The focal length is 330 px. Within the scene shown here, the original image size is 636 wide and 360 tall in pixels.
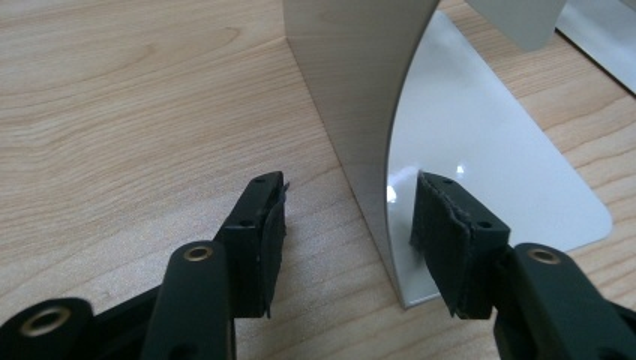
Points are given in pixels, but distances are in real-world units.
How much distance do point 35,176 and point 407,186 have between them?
0.137 meters

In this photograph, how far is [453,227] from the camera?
72mm

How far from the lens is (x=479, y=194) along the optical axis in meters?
0.117

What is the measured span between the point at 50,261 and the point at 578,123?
0.676ft

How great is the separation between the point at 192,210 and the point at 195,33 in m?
0.100

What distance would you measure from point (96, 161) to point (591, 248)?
0.179m

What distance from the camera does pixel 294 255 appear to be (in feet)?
0.348

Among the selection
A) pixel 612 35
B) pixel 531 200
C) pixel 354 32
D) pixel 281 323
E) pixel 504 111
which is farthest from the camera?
pixel 612 35

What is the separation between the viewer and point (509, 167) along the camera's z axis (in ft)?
0.407

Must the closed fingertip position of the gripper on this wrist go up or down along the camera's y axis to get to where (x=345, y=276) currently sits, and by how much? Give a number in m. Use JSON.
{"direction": "down", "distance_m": 0.024}

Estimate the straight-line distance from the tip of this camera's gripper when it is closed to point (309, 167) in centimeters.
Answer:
2.1

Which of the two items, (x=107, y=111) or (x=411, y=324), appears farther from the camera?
(x=107, y=111)

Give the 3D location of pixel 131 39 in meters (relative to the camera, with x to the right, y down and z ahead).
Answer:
(-0.092, -0.070, 0.160)

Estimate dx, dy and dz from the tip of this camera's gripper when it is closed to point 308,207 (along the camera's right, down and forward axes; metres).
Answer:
(-0.014, 0.003, 0.003)

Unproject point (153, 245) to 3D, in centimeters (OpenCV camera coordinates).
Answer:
(-5.4, 2.2, 10.7)

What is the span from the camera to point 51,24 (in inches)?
6.49

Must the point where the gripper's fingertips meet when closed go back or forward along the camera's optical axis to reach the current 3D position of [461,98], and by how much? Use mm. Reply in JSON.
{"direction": "forward", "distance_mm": 30}

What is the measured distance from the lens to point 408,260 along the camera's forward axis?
0.344 feet

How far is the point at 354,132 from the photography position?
0.283 feet

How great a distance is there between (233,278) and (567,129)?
5.74 inches

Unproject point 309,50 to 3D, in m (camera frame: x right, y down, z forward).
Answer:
(-0.002, -0.046, 0.116)

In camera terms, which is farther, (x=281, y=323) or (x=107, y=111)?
(x=107, y=111)

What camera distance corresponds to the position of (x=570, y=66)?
0.512 feet

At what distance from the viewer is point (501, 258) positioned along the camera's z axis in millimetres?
66

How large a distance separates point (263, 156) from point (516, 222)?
0.310ft

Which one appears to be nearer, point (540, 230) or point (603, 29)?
point (540, 230)

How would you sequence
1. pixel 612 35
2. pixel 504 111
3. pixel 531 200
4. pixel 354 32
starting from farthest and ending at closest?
pixel 612 35
pixel 504 111
pixel 531 200
pixel 354 32
